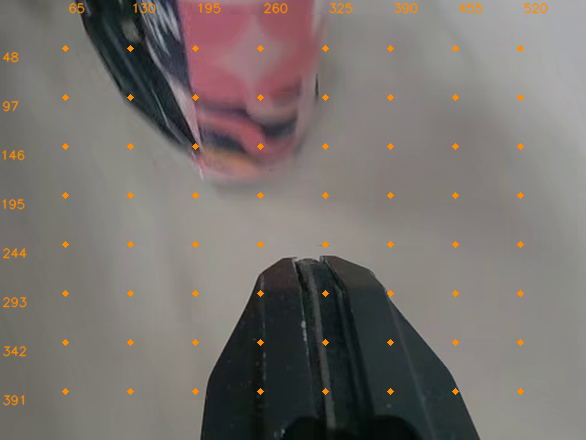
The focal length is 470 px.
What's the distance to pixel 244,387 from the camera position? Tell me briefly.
Seen from the camera, pixel 244,387 lies at a depth of 6.3 centimeters.
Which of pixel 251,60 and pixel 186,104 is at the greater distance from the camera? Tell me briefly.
Measured from the camera, the farther of pixel 251,60 and pixel 186,104 is pixel 186,104.
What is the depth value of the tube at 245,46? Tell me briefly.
The depth of the tube at 245,46 is 13.5 centimeters.
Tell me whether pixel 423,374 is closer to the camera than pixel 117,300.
yes
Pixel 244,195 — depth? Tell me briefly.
Pixel 244,195 is at a depth of 20.5 centimeters.
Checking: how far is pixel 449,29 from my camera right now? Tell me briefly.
Pixel 449,29 appears at a camera distance of 25.4 centimeters.
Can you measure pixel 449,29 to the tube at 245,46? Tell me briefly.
The 3D distance between pixel 449,29 and the tube at 245,46 comes to 16.1 centimeters.
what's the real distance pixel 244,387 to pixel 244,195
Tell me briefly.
The distance of pixel 244,387 from pixel 244,195 is about 14.7 centimeters.
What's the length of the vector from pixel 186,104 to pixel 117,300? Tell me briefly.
Pixel 186,104 and pixel 117,300 are 8.1 centimeters apart.
